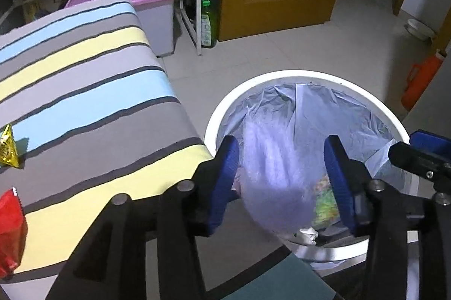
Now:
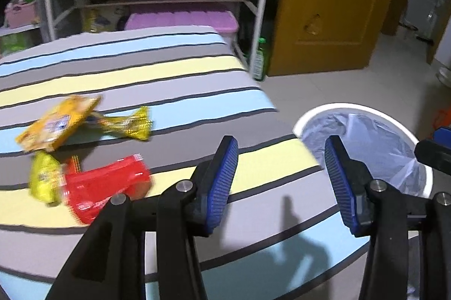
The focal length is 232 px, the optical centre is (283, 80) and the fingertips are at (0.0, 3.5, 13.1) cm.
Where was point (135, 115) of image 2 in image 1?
[3, 138]
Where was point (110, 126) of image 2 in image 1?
out of view
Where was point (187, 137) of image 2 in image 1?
[58, 158]
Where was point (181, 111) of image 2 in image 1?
[54, 119]
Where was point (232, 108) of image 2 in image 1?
[112, 106]
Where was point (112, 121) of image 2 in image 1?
out of view
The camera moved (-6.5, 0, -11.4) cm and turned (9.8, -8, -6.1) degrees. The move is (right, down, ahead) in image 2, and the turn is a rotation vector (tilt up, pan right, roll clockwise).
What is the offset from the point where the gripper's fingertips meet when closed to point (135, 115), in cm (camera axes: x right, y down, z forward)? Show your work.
In image 1: (3, 138)
Lens distortion: too large to triangulate
Estimated depth ≈ 21.0 cm
Right of the camera ≈ -15.9 cm
Down from the camera ≈ 3.8 cm
Offset = (right, down, depth) − fingertips = (-15.9, 3.8, 21.0) − (0.0, 3.5, 13.1) = (-15.9, 0.3, 7.9) cm
Would the fingertips close on that exact spot? no
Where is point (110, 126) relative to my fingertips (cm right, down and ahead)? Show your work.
In image 1: out of view, so can't triangulate
Estimated depth ≈ 19.1 cm
Right of the camera ≈ -18.2 cm
Down from the camera ≈ 4.8 cm
Offset = (right, down, depth) − fingertips = (-18.2, 4.8, 19.1) − (0.0, 3.5, 13.1) = (-18.2, 1.3, 6.0) cm
Would the fingertips close on that exact spot? no
